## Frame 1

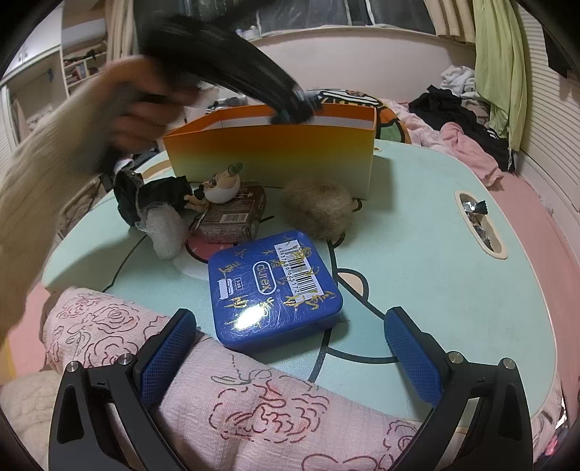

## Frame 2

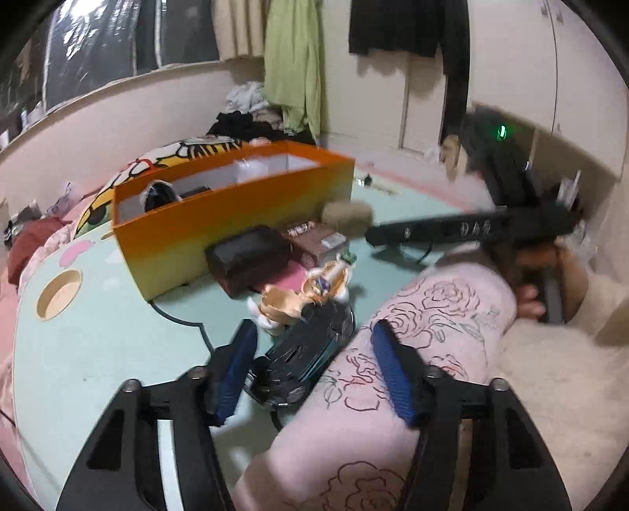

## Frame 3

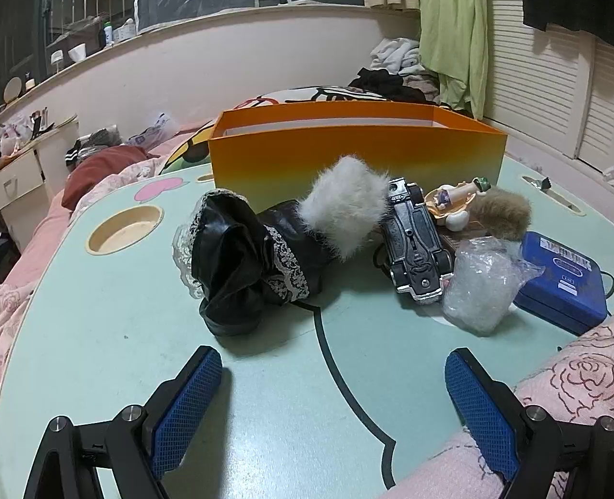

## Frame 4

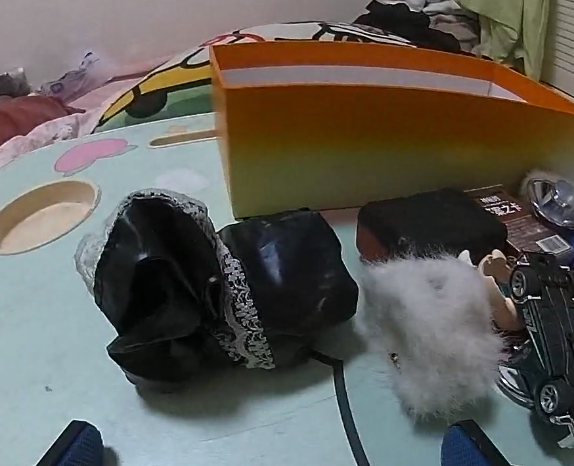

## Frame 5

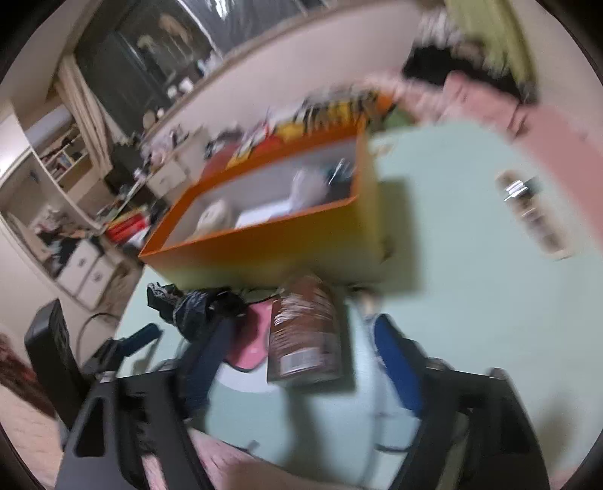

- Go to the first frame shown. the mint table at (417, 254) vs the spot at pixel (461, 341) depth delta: 0.051 m
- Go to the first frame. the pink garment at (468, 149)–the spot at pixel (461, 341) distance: 0.714 m
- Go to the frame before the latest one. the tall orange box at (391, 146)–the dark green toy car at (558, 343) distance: 0.115 m
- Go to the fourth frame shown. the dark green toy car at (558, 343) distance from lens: 0.103 m
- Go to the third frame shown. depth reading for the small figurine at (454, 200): 0.157 m
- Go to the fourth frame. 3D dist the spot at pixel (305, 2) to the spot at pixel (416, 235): 1.378 m
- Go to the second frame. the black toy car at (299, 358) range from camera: 0.106 m
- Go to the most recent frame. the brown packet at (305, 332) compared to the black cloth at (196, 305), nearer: the brown packet
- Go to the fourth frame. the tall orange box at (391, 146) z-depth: 0.186 m
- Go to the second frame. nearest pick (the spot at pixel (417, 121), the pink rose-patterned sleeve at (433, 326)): the pink rose-patterned sleeve at (433, 326)
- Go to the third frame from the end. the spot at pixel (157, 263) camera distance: 0.183 m
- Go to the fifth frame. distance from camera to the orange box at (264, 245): 0.152 m
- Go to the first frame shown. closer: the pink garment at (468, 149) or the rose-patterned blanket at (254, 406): the rose-patterned blanket
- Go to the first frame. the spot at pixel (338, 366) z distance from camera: 0.100 m
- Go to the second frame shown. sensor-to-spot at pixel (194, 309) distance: 0.160 m
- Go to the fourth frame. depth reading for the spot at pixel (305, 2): 1.258 m
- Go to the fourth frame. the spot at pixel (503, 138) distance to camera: 0.195 m
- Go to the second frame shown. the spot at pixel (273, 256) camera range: 0.180 m
